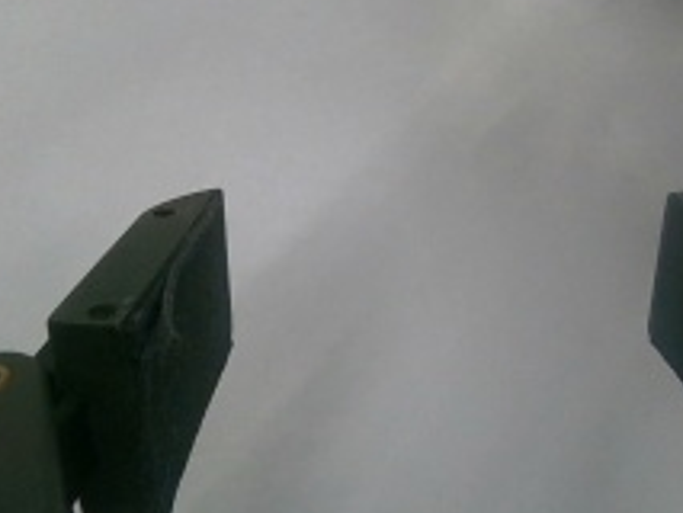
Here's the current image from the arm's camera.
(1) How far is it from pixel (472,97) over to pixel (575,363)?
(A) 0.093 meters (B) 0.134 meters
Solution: A
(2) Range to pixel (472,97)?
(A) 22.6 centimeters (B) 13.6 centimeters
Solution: A
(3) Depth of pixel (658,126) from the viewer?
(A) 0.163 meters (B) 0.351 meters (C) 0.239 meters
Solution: C
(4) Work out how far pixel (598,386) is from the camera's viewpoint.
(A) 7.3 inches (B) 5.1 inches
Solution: A
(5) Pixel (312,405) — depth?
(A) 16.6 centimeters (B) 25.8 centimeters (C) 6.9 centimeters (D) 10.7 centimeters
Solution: A
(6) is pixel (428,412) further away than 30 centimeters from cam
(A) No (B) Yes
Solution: A
